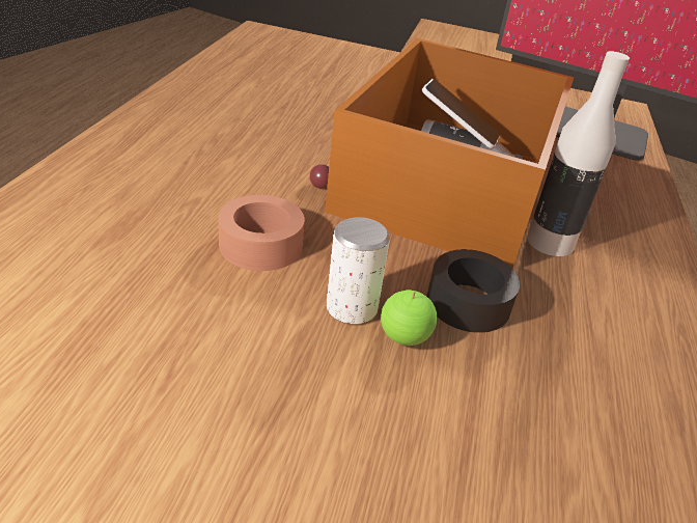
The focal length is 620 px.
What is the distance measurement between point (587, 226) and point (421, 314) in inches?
17.86

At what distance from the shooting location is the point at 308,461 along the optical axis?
2.031ft

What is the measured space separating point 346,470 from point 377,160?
17.63 inches

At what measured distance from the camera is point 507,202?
848 mm

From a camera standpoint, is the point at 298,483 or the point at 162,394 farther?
the point at 162,394

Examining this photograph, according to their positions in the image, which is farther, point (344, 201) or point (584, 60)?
point (584, 60)

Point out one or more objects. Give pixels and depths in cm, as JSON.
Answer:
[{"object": "monitor", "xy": [658, 46], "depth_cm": 119.7}, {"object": "can", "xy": [357, 270], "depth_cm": 72.4}, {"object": "bottle", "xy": [578, 165], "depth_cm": 85.5}]

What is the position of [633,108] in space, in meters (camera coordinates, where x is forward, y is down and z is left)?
(1.489, -0.375, -0.697)

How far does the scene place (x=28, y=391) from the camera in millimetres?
656

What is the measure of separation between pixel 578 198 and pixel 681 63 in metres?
0.541

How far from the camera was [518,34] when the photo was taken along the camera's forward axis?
1305 millimetres

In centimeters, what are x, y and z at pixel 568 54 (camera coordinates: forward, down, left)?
(127.9, -43.3, -46.1)

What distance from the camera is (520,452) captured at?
2.128 feet

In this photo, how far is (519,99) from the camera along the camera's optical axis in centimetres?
115.4

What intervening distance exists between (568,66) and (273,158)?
0.668m

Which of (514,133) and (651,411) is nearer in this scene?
(651,411)

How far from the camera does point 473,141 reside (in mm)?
1094

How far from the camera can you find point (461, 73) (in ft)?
3.840
